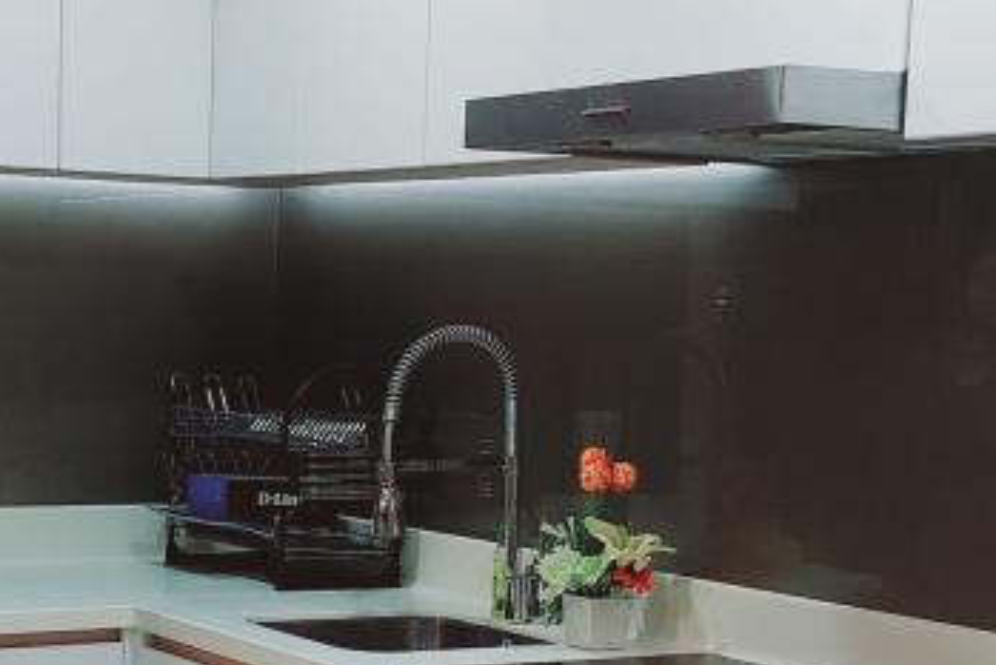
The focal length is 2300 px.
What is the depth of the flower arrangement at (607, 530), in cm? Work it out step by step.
Edge pixels: (598, 444), (598, 599)
True size: about 21.9 cm
Size in pixels = 599 - 444 = 155 px
Depth = focal length * true size / size in pixels = 2300 * 21.9 / 155 = 325.0 cm
